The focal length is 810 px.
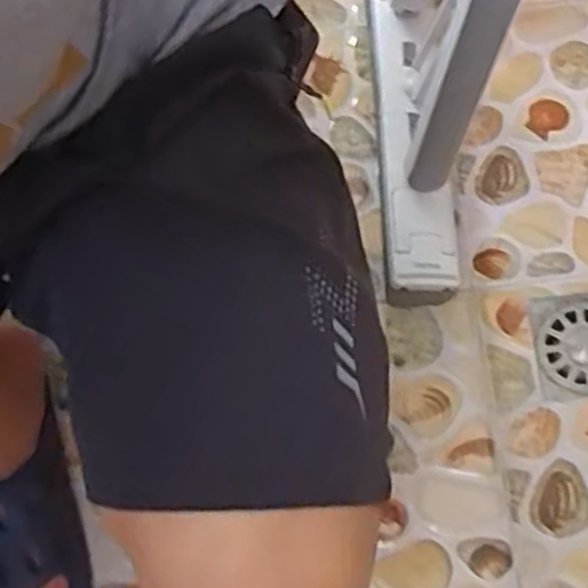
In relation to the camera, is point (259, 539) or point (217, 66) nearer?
point (259, 539)

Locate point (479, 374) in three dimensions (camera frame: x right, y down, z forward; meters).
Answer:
(0.164, 0.070, 0.695)

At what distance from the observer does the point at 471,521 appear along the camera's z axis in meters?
0.657

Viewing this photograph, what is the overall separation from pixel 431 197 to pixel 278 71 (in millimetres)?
297

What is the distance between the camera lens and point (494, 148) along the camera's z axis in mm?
755

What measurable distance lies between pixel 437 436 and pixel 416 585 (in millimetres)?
120

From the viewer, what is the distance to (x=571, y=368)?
2.286ft

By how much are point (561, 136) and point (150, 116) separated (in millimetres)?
466

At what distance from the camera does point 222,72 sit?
421 mm

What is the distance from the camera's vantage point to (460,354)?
0.704m

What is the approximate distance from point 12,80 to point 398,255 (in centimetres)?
41.0

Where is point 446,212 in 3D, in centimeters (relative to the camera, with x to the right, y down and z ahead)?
(13.7, -7.3, 70.3)

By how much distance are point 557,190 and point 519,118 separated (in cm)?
8.4

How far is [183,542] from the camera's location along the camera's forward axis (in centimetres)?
38.6

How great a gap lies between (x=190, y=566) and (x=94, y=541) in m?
0.343

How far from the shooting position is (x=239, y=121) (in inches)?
16.58

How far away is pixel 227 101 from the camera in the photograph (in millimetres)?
420

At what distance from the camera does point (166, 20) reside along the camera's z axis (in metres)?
0.453

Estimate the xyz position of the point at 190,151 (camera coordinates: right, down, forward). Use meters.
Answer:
(-0.052, -0.074, 0.422)

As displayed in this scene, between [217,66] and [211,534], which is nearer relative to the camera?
[211,534]
